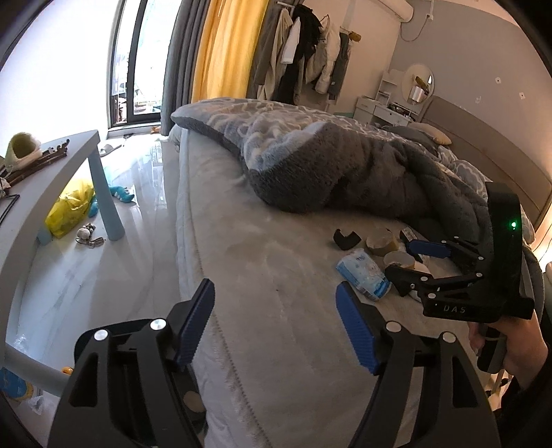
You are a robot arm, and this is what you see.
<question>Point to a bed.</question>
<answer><262, 276></answer>
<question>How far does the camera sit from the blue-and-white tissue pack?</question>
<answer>0.239 metres</answer>
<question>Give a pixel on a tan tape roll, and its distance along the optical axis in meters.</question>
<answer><381, 241>, 0.296 metres</answer>
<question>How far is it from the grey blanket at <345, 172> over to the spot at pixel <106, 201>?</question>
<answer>0.807 metres</answer>
